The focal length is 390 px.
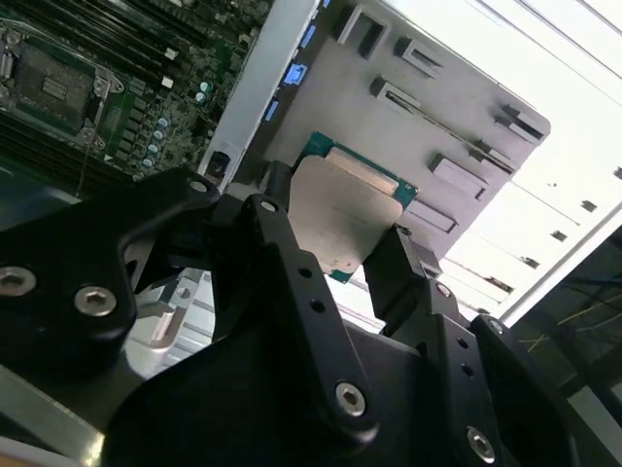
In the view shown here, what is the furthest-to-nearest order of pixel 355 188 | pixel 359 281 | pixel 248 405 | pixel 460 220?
pixel 359 281 > pixel 460 220 > pixel 355 188 > pixel 248 405

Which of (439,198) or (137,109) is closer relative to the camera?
(137,109)

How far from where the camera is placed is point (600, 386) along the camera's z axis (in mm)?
1296

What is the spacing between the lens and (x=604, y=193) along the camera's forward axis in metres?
0.381

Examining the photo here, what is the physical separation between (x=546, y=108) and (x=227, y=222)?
35.3 cm

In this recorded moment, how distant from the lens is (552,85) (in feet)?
1.099

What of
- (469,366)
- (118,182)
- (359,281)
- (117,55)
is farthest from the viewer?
(359,281)

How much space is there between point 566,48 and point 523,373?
1.102 ft

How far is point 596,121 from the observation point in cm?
34.9

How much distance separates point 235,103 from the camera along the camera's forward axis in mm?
182

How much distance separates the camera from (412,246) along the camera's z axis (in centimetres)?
14.0

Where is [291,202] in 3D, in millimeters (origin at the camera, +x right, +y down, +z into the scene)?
(-7, -10, 141)

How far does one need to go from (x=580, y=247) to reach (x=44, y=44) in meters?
0.542

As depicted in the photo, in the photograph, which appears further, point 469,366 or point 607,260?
point 607,260

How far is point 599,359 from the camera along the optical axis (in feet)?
5.033

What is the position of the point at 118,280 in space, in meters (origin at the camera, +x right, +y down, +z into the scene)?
(-0.033, 0.009, 0.066)

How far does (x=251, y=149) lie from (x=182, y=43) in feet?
0.329

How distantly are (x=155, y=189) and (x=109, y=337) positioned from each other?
0.151 ft

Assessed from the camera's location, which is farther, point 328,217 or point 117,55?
point 117,55

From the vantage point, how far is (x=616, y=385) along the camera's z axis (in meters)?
1.282

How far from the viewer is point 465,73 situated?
32.5 cm

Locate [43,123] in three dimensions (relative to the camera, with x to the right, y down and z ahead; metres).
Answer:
(-0.235, -0.096, 0.336)
